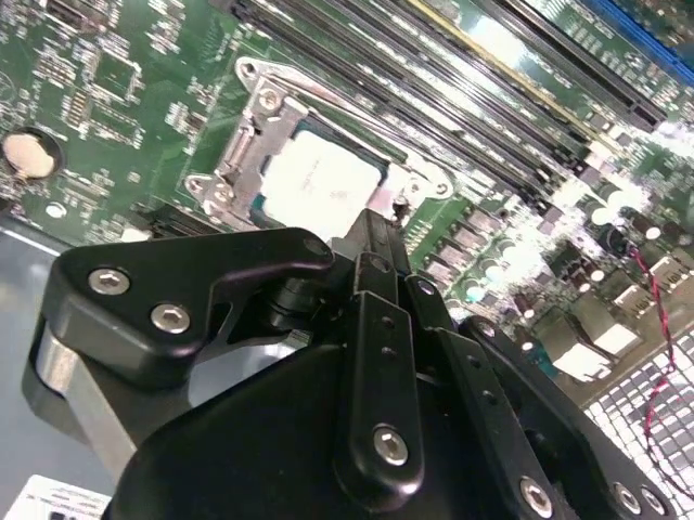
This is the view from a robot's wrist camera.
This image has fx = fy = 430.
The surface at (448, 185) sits 19.1 centimeters from the camera.
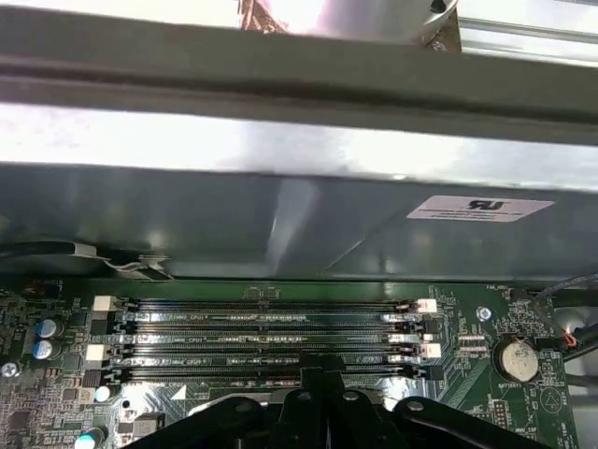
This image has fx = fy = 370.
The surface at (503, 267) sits 15.8 centimeters from the camera.
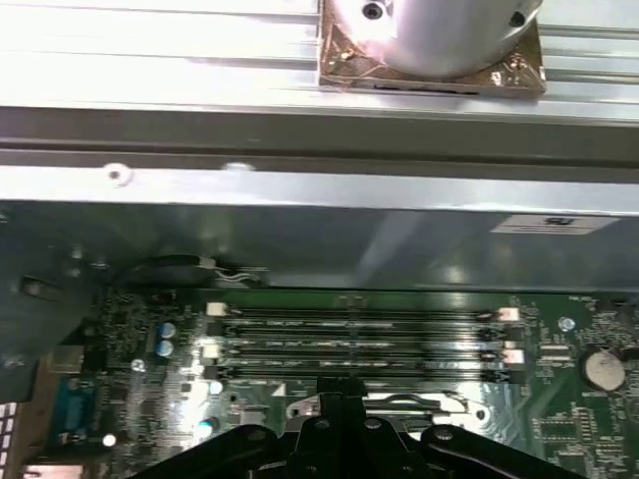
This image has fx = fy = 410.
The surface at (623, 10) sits 31.3 centimeters from the camera.
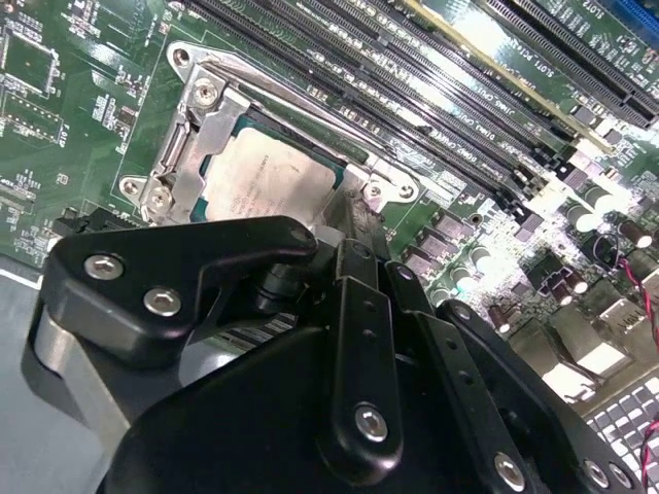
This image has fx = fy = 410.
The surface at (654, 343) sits 16.6 centimeters from the camera.
